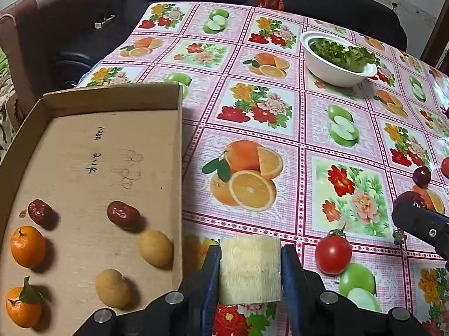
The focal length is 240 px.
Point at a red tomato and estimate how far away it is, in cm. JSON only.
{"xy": [333, 251], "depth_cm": 18.5}
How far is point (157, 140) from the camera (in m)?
0.25
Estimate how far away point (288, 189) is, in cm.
24.4
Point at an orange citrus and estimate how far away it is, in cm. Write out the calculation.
Location: (270, 163)
Edge pixels: (259, 163), (283, 161)
Span in the image = √((283 - 259)² + (163 - 161)²) = 24 px
True span ≈ 2.7 cm
Depth = focal length · true span / span in the image = 240 · 2.7 / 24 = 27.0 cm
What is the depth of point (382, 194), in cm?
26.0
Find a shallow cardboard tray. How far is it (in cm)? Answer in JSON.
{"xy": [86, 148], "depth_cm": 22.4}
